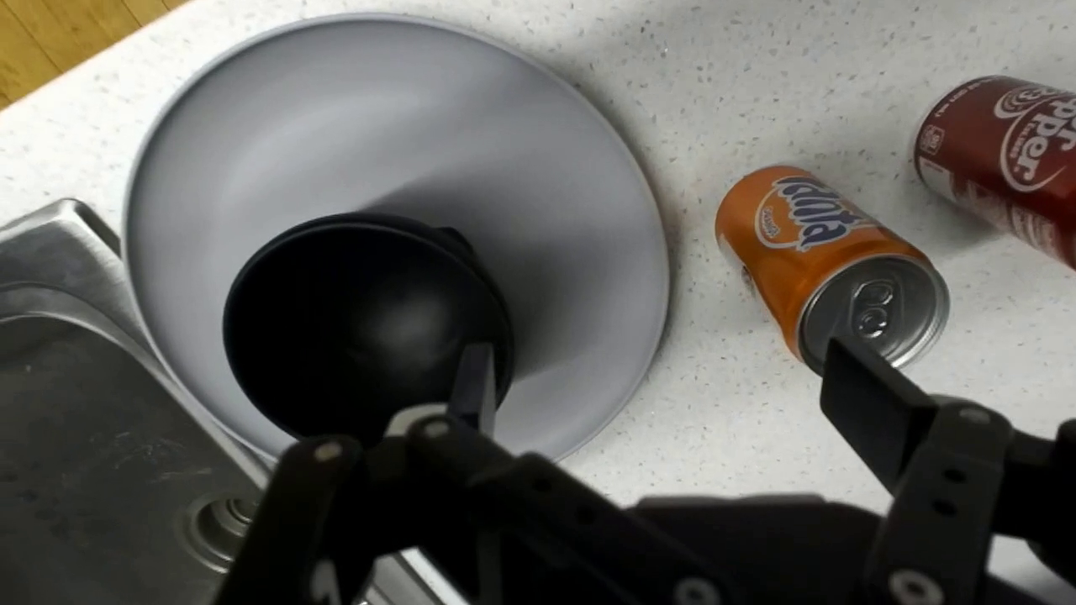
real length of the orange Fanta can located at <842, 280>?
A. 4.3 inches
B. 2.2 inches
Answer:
A
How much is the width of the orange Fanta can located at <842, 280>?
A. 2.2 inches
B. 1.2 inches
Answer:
A
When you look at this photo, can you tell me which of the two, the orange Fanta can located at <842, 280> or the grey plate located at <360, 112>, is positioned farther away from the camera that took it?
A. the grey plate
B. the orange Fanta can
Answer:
A
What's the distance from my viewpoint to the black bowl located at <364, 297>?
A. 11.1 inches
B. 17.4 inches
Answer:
A
